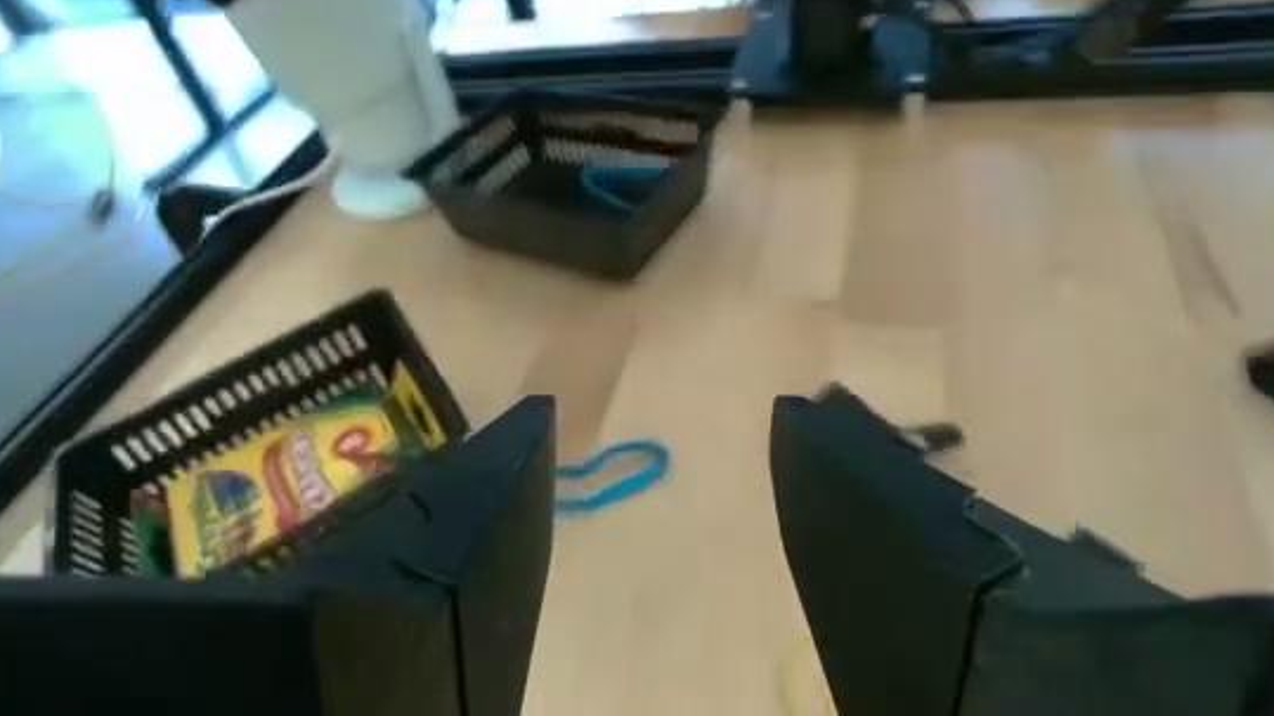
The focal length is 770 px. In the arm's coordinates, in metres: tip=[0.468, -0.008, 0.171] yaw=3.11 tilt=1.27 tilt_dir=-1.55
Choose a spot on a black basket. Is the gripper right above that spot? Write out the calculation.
Black basket: pixel (507, 171)
Going straight down, the gripper lands: below the image
Offset right in the image ≈ -0.092 m
Offset up in the image ≈ 0.367 m
Image right, in the arm's axes = (cos(yaw), sin(yaw)) = (cos(3.11), sin(3.11)) = (-1.000, 0.032)
Image up, in the arm's axes = (-sin(yaw), cos(yaw)) = (-0.032, -1.000)
Move = offset right × image right + offset up × image up = -0.092 × (-1.000, 0.032) + 0.367 × (-0.032, -1.000) = (0.080, -0.370) m
New position = tip + move = (0.468, -0.008) + (0.080, -0.370) = (0.548, -0.378) m
Length of the move = √(0.080² + (-0.370)²) = 0.379 m
Lined up (within 0.02 m)? 0.379 ≥ 0.02, so no
